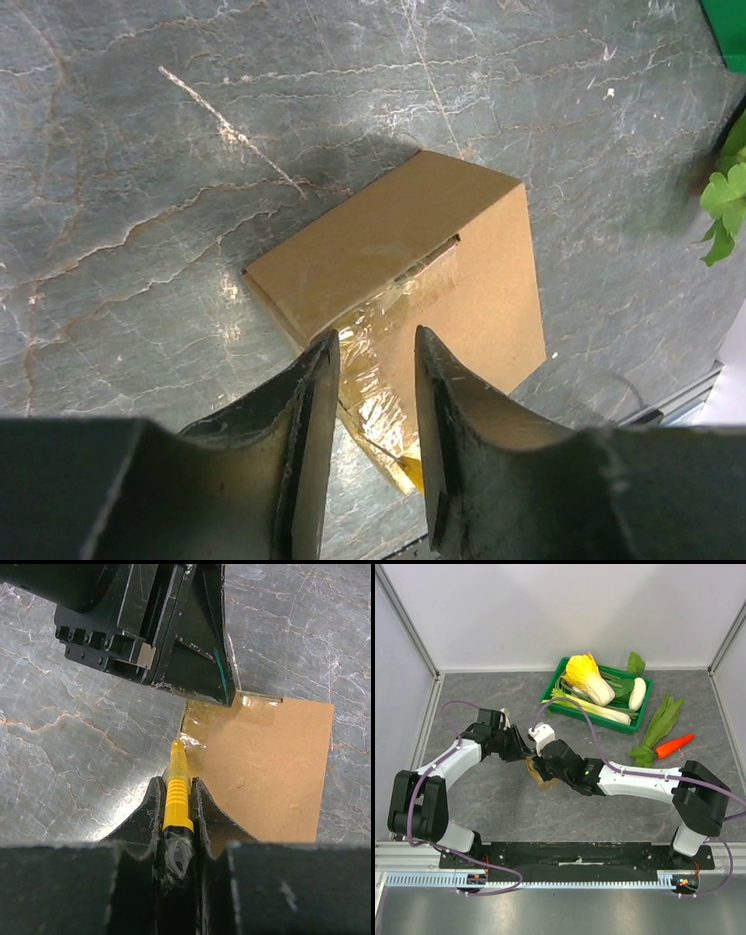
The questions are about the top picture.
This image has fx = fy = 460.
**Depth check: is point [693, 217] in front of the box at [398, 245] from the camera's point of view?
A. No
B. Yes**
A

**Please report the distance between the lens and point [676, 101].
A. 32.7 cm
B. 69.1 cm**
A

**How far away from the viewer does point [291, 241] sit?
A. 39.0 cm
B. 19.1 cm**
B

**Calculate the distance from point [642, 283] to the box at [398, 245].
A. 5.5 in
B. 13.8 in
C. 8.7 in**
B

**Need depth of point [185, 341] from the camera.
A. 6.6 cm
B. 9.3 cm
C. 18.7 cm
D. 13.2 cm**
C

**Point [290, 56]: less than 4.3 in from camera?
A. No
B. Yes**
A

